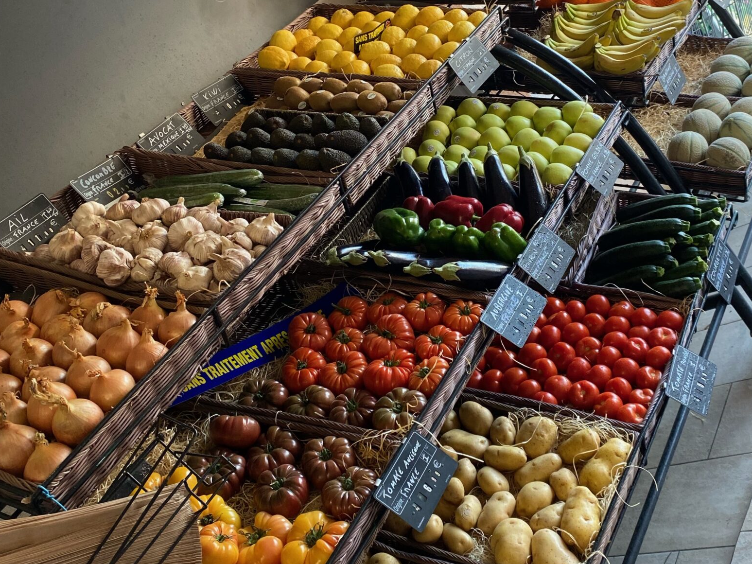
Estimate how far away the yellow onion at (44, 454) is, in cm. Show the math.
Opposite edges: (55, 440), (39, 483)
True size: about 10.3 cm
Apparent size = sqrt((55 - 39)^2 + (483 - 440)^2) = 46 px
Focal length: about 850 px
Depth = focal length * true size / apparent size = 850 * 10.3 / 46 = 190.3 cm
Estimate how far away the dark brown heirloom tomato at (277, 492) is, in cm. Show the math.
Opposite edges: (288, 464), (288, 519)
True size: about 15.7 cm
Apparent size = 519 - 464 = 55 px
Depth = focal length * true size / apparent size = 850 * 15.7 / 55 = 242.6 cm
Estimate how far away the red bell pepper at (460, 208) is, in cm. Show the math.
Opposite edges: (433, 207), (482, 214)
True size: about 18.3 cm
Apparent size = sqrt((482 - 433)^2 + (214 - 207)^2) = 49 px
Depth = focal length * true size / apparent size = 850 * 18.3 / 49 = 317.4 cm
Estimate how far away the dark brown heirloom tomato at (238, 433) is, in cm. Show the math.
Opposite edges: (208, 430), (260, 433)
True size: about 16.0 cm
Apparent size = sqrt((260 - 208)^2 + (433 - 430)^2) = 52 px
Depth = focal length * true size / apparent size = 850 * 16.0 / 52 = 261.5 cm
